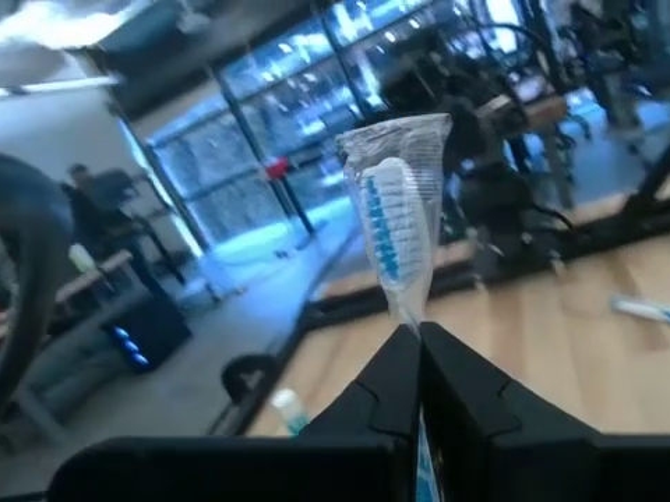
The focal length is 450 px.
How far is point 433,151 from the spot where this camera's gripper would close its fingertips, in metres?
0.043

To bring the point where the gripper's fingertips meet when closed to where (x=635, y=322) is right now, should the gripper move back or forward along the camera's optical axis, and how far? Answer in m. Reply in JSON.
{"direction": "forward", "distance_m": 0.315}

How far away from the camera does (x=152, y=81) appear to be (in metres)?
4.981

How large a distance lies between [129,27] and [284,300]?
3275 millimetres

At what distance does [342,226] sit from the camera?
496.3 centimetres

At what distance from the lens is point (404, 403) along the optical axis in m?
0.065

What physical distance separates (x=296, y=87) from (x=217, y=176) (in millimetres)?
1346

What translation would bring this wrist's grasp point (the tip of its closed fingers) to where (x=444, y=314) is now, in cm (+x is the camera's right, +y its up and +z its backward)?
(13.2, -6.9, -51.2)

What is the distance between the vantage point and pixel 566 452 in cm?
3.9

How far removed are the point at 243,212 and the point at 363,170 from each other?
5288 mm

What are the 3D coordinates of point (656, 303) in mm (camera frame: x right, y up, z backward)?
(332, -54, -434)

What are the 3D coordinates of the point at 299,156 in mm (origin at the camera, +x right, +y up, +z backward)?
(-370, 1006, -4907)

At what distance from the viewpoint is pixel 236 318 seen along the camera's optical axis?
3884 millimetres

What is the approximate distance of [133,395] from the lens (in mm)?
3390

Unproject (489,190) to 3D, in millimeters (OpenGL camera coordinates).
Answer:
(202, 79, -574)

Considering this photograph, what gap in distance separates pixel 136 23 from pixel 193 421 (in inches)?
158.97

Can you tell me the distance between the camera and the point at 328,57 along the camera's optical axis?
177.47 inches

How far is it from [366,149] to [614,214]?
2.066 ft

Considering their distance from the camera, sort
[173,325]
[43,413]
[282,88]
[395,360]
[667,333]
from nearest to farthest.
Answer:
1. [395,360]
2. [667,333]
3. [43,413]
4. [173,325]
5. [282,88]

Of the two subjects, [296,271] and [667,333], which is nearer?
[667,333]

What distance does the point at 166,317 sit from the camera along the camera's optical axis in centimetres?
382.7

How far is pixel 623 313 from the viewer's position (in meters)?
0.445

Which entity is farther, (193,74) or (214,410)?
(193,74)

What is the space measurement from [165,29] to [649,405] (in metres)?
5.379

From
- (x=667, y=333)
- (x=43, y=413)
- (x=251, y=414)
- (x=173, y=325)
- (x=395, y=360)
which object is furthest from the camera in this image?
(x=173, y=325)

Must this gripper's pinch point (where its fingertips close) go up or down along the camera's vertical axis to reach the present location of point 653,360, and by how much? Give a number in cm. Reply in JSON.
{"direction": "down", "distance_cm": 7.8}

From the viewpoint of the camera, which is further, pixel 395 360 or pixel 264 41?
pixel 264 41
